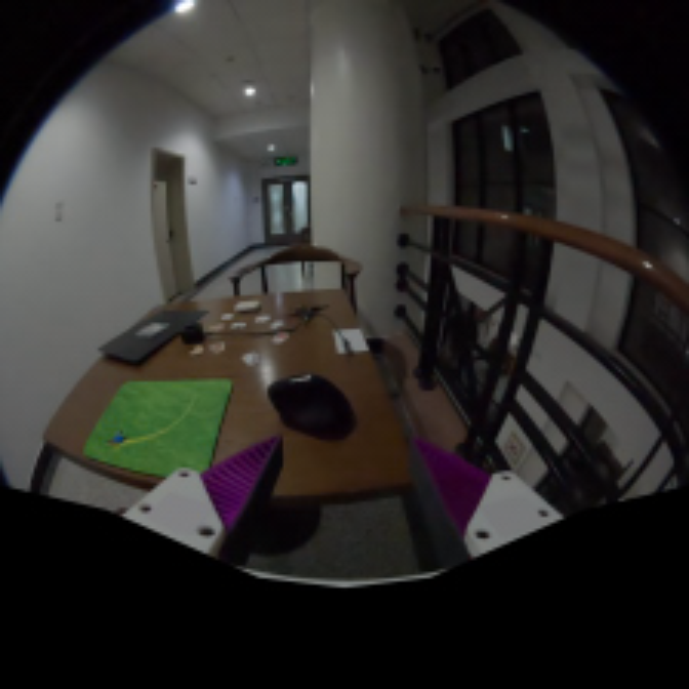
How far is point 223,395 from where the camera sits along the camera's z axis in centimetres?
39.5

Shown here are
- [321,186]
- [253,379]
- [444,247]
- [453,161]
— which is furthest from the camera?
[453,161]

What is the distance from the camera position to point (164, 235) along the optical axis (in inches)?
110.58

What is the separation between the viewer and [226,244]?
466.9cm

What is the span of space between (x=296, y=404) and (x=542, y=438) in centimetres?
61.6

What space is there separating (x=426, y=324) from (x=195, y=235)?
3705 mm

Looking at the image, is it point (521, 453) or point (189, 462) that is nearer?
point (189, 462)

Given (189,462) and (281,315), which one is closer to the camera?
(189,462)

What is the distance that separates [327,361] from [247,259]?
213.91 inches

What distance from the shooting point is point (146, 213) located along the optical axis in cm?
197.6

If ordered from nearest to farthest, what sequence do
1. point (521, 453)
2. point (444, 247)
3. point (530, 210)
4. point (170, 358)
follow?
1. point (170, 358)
2. point (521, 453)
3. point (444, 247)
4. point (530, 210)

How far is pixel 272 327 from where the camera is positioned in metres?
0.628

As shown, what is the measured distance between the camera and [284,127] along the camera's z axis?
3.383 m

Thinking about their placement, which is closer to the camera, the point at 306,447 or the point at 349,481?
the point at 349,481

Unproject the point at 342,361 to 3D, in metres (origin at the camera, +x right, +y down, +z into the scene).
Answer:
(-0.004, 0.033, 0.495)

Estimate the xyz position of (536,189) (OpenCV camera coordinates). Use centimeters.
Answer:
(301.4, -242.7, 282.8)

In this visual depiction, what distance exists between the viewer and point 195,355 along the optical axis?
1.671ft

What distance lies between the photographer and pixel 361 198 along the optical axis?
1.456 metres

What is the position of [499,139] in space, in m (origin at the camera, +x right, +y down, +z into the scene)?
(2.805, -3.688, 3.101)

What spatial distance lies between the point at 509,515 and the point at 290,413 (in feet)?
0.980

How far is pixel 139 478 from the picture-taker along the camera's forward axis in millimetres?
230

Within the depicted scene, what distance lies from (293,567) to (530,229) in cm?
117.2

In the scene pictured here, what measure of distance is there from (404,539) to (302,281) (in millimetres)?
3494
